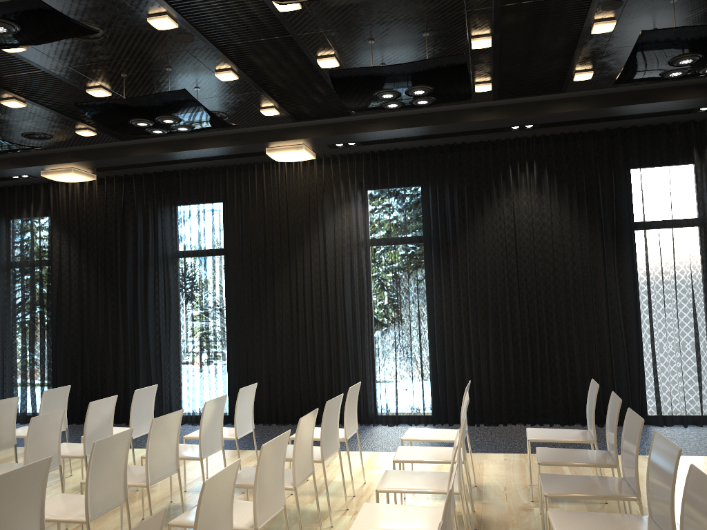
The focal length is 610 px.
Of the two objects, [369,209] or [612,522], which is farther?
[369,209]

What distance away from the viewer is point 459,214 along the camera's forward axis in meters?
7.49

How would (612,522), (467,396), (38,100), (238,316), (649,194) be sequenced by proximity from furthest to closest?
(238,316) > (649,194) > (38,100) > (467,396) > (612,522)

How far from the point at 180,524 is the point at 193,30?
3.48m

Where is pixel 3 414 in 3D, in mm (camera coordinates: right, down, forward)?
(-2953, 1262, 5170)

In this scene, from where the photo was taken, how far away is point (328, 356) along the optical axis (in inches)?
310

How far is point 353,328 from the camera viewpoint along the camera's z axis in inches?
303

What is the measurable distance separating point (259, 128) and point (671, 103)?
179 inches

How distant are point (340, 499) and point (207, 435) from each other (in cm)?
118

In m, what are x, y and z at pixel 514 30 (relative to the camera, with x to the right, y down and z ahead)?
(1.29, -1.88, 4.91)

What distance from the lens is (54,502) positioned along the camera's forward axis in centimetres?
356

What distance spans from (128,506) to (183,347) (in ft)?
15.8

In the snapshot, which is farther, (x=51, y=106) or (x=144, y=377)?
(x=144, y=377)

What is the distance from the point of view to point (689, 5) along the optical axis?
4.57 m

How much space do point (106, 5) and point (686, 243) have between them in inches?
247

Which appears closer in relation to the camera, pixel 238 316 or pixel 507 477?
pixel 507 477

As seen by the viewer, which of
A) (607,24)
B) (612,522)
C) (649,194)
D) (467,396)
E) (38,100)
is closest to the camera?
(612,522)

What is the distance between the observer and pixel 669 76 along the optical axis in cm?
487

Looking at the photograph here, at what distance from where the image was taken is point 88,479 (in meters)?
3.28

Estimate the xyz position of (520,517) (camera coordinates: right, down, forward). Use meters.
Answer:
(1.18, 1.78, 4.32)

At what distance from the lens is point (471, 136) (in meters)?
7.47

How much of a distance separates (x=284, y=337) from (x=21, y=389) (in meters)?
4.02

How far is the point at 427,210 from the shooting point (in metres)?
7.66
